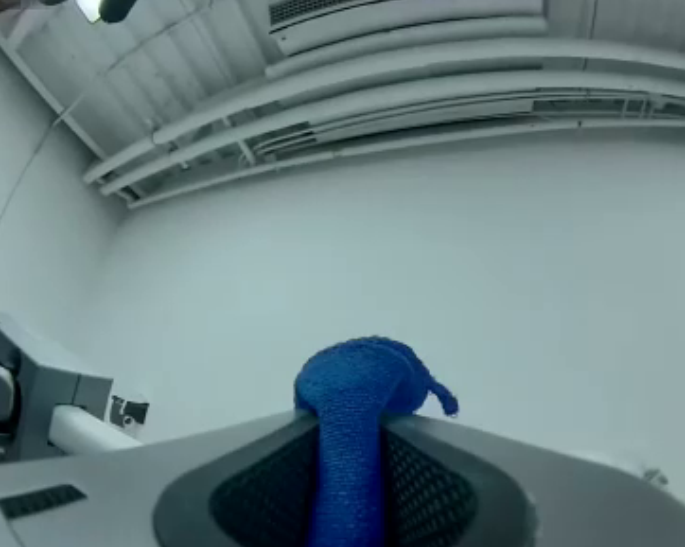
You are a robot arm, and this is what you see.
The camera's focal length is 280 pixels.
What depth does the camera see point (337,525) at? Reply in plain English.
The estimated depth of point (337,525) from the camera is 7.6 centimetres.
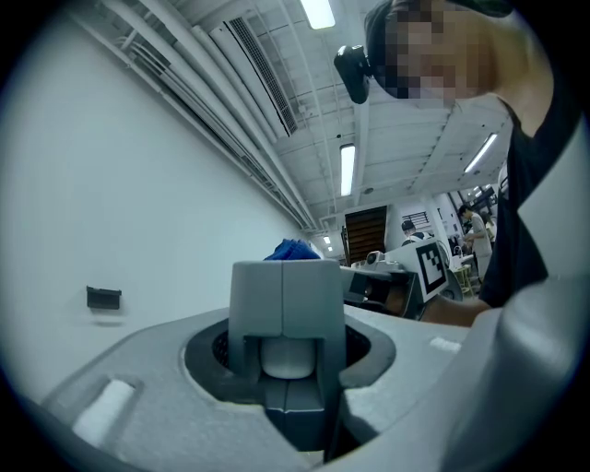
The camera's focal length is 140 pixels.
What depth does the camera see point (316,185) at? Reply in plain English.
The estimated depth of point (316,185) from the camera is 275.0 centimetres.
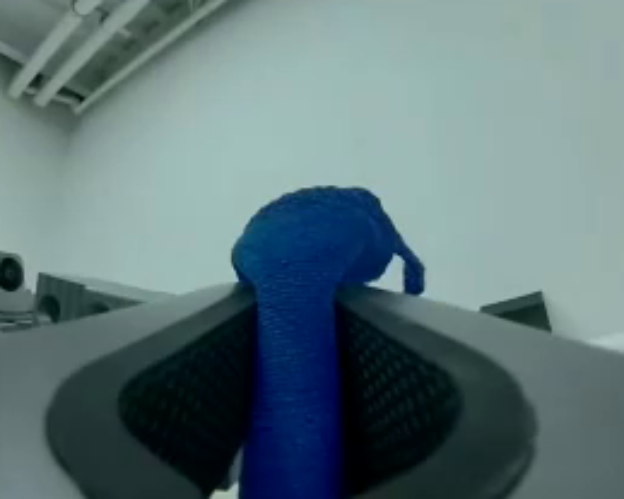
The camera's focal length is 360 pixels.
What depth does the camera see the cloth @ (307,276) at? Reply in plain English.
The estimated depth of the cloth @ (307,276) from the camera is 10.7 centimetres.
